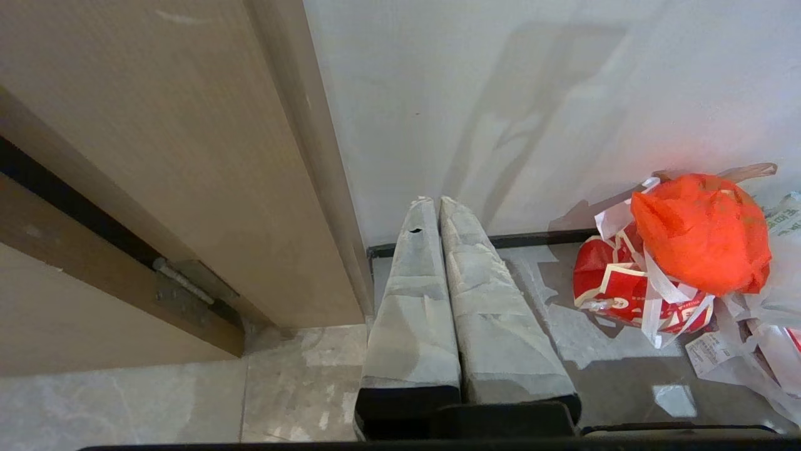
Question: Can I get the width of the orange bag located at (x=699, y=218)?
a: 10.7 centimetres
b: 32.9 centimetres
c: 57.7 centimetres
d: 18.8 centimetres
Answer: d

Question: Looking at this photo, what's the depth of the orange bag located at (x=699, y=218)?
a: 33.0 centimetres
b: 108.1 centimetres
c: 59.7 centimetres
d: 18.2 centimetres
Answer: c

